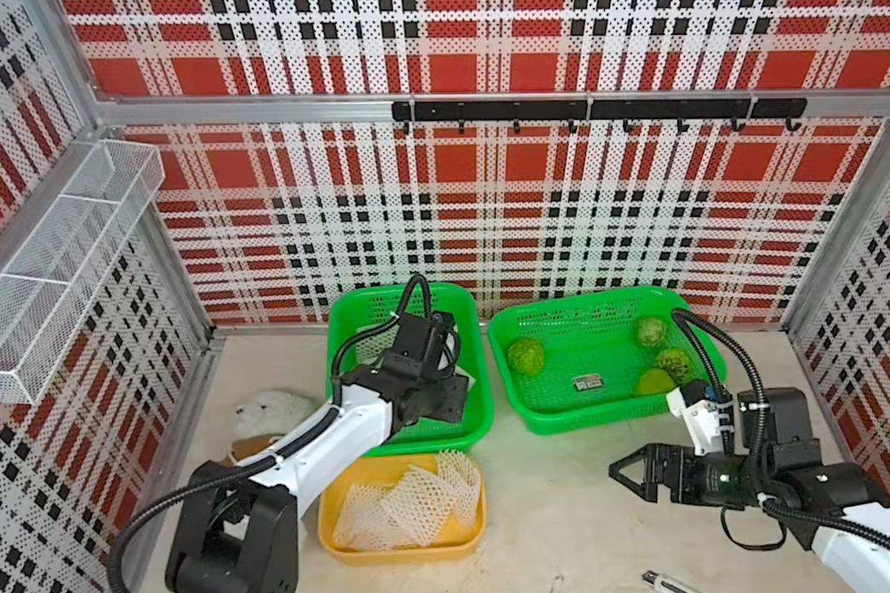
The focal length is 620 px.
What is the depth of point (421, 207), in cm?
108.2
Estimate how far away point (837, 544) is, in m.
0.536
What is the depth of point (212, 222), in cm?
109.2
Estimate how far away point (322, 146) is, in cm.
98.3
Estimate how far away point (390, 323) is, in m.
0.742
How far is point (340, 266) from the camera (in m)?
1.177
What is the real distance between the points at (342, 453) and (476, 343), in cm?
53.3
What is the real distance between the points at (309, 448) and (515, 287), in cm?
76.1
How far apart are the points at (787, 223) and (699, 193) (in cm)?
17.9
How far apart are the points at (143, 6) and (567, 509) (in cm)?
92.6
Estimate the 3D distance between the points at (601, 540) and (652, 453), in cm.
29.3
